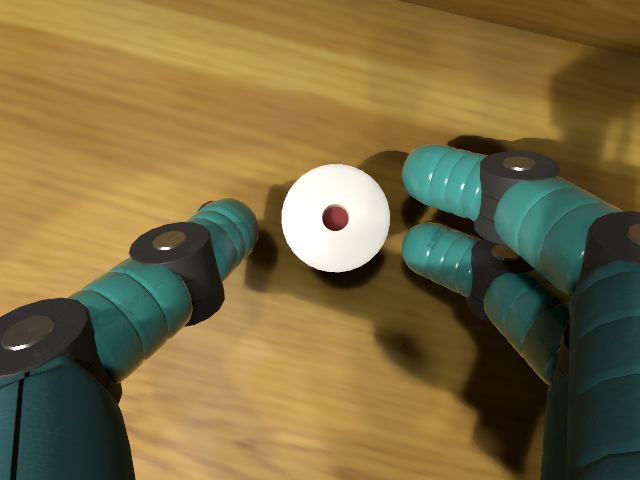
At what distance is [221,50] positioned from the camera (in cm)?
16.5

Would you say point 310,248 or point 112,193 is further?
point 112,193

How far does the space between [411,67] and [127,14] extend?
4.10 inches

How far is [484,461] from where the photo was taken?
0.156 metres

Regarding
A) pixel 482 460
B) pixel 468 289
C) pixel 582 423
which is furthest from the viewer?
pixel 482 460

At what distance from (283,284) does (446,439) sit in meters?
0.077

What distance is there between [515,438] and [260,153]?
13.1 cm

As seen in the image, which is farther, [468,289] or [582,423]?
[468,289]

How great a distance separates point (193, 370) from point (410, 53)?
13.5 cm

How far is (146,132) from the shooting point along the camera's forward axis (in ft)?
0.542

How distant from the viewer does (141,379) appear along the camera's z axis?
16.2 cm

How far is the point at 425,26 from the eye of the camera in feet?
0.531

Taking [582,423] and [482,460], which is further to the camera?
[482,460]

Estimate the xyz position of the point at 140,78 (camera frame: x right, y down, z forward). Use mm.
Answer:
(-65, -58, 166)

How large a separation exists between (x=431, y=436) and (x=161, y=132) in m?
0.142

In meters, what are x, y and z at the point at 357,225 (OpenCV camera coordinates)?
(0.010, -0.004, 0.118)

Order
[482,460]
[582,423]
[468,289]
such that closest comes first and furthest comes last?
[582,423]
[468,289]
[482,460]

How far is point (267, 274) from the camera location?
0.161 metres

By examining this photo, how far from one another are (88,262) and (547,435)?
0.151 meters

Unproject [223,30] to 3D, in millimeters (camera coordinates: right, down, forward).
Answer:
(-35, -75, 165)

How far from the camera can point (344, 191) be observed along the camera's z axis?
0.118 meters

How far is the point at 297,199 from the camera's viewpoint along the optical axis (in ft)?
0.389

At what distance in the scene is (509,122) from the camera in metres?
0.159
